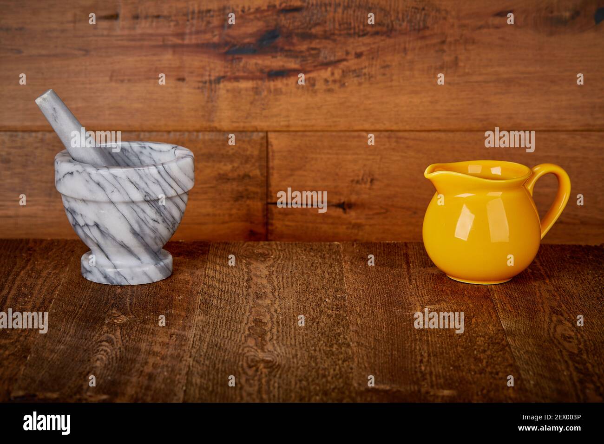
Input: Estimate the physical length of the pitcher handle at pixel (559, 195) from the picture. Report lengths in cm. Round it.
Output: 5
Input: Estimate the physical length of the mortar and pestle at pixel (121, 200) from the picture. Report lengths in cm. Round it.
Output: 16
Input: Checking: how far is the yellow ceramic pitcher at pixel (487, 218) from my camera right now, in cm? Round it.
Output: 67
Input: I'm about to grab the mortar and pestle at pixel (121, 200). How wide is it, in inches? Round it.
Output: 4
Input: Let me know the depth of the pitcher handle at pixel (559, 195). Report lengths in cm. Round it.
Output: 70
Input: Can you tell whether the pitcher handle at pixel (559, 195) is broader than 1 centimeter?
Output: Yep
